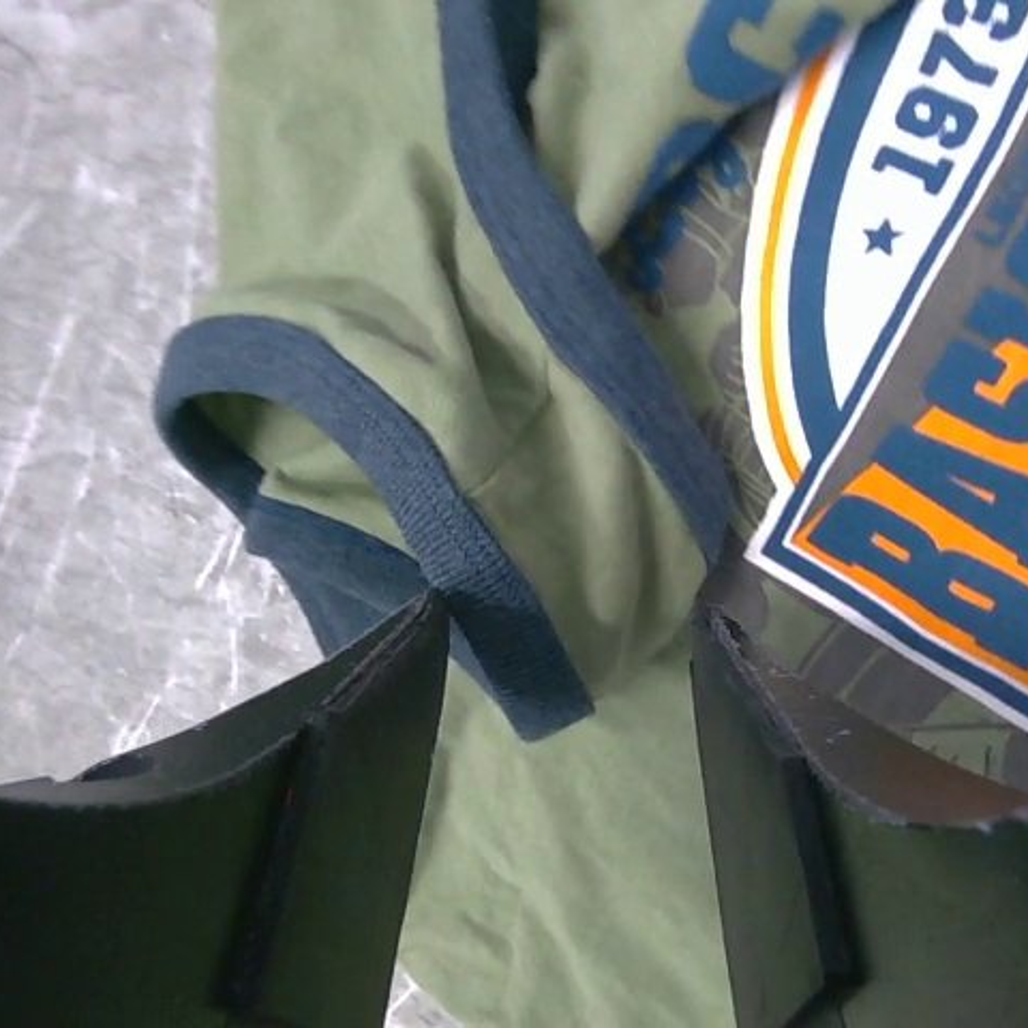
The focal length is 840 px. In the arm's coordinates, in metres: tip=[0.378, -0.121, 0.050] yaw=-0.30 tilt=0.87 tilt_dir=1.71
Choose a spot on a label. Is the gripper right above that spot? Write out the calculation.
Label: pixel (1016, 288)
Spot straight below the gripper: (579, 614)
Offset right in the image ≈ 0.068 m
Offset up in the image ≈ 0.058 m
Image right, in the arm's axes = (cos(yaw), sin(yaw)) = (cos(-0.30), sin(-0.30)) = (0.955, -0.296)
Image up, in the arm's axes = (-sin(yaw), cos(yaw)) = (0.296, 0.955)
Move = offset right × image right + offset up × image up = 0.068 × (0.955, -0.296) + 0.058 × (0.296, 0.955) = (0.082, 0.035) m
Target = tip + move = (0.378, -0.121) + (0.082, 0.035) = (0.460, -0.086) m
Distance to move = √(0.082² + 0.035²) = 0.089 m
Lined up (within 0.02 m)? 0.089 ≥ 0.02, so no
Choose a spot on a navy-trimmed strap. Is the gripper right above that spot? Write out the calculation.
Navy-trimmed strap: pixel (245, 354)
Spot straight below the gripper: (579, 614)
Offset right in the image ≈ -0.075 m
Offset up in the image ≈ 0.049 m
Image right, in the arm's axes = (cos(yaw), sin(yaw)) = (cos(-0.30), sin(-0.30)) = (0.955, -0.296)
Image up, in the arm's axes = (-sin(yaw), cos(yaw)) = (0.296, 0.955)
Move = offset right × image right + offset up × image up = -0.075 × (0.955, -0.296) + 0.049 × (0.296, 0.955) = (-0.057, 0.069) m
Target = tip + move = (0.378, -0.121) + (-0.057, 0.069) = (0.321, -0.052) m
Distance to move = √((-0.057)² + 0.069²) = 0.089 m
Lined up (within 0.02 m)? 0.089 ≥ 0.02, so no
